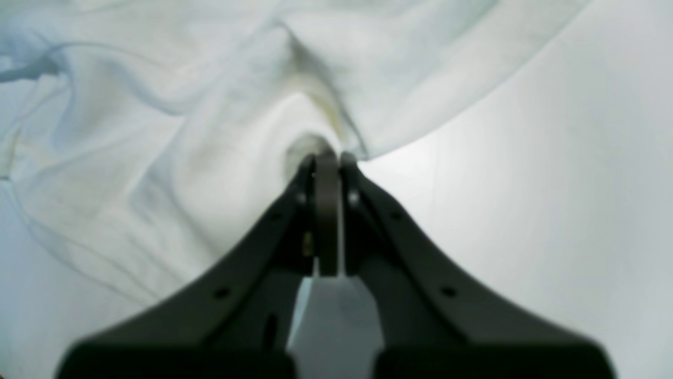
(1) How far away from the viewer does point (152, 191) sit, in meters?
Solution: 0.119 meters
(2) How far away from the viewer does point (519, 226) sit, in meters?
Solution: 0.116 meters
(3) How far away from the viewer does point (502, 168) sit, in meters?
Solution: 0.116 meters
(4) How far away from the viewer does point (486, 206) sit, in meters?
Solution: 0.117 meters
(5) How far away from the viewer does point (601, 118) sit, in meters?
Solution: 0.112 meters
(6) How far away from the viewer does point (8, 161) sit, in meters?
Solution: 0.121 meters
